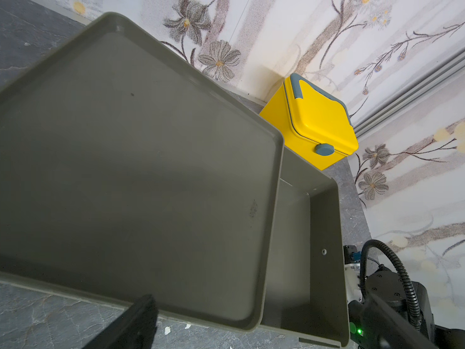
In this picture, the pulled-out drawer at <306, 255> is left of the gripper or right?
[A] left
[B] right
[B] right
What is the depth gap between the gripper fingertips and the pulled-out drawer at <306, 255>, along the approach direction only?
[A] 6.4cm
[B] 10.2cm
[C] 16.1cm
[C] 16.1cm
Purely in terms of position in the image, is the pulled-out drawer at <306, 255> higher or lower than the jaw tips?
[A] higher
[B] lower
[A] higher
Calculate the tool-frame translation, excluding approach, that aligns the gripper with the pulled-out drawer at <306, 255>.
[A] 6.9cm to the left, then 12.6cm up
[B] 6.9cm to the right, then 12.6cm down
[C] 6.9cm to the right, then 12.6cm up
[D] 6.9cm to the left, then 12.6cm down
[B] 6.9cm to the right, then 12.6cm down
